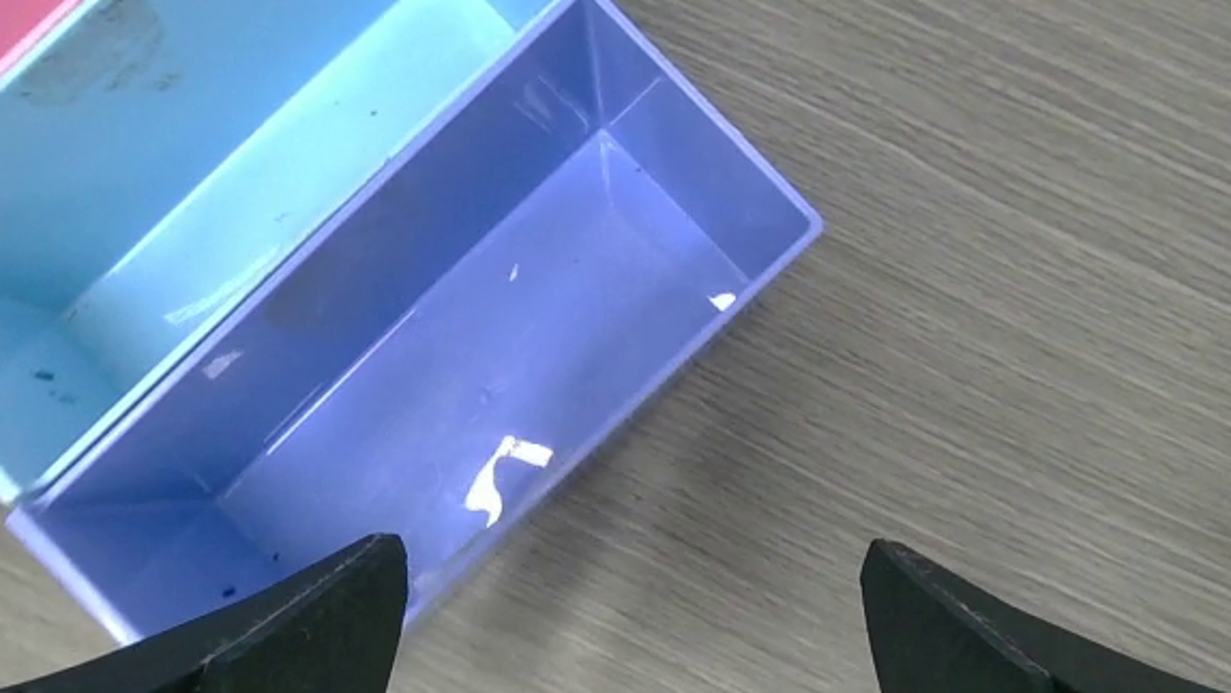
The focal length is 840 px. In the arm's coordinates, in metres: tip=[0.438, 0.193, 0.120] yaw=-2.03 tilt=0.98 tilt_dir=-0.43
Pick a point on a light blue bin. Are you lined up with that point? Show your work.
Light blue bin: at (228, 86)
Spot straight below the gripper: (646, 556)
Offset right in the image ≈ -0.115 m
Offset up in the image ≈ 0.127 m
Image right, in the arm's axes = (cos(yaw), sin(yaw)) = (cos(-2.03), sin(-2.03)) = (-0.443, -0.896)
Image up, in the arm's axes = (-sin(yaw), cos(yaw)) = (0.896, -0.443)
Move = offset right × image right + offset up × image up = -0.115 × (-0.443, -0.896) + 0.127 × (0.896, -0.443) = (0.165, 0.047) m
New position = tip + move = (0.438, 0.193) + (0.165, 0.047) = (0.603, 0.240) m
Length of the move = √(0.165² + 0.047²) = 0.172 m
Lined up (within 0.02 m)? 0.172 ≥ 0.02, so no
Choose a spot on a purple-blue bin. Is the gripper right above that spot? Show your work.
Purple-blue bin: at (582, 224)
Spot straight below the gripper: (646, 556)
Offset right in the image ≈ -0.020 m
Offset up in the image ≈ 0.097 m
Image right, in the arm's axes = (cos(yaw), sin(yaw)) = (cos(-2.03), sin(-2.03)) = (-0.443, -0.896)
Image up, in the arm's axes = (-sin(yaw), cos(yaw)) = (0.896, -0.443)
Move = offset right × image right + offset up × image up = -0.020 × (-0.443, -0.896) + 0.097 × (0.896, -0.443) = (0.096, -0.025) m
New position = tip + move = (0.438, 0.193) + (0.096, -0.025) = (0.534, 0.168) m
Length of the move = √(0.096² + (-0.025)²) = 0.099 m
Lined up (within 0.02 m)? 0.099 ≥ 0.02, so no
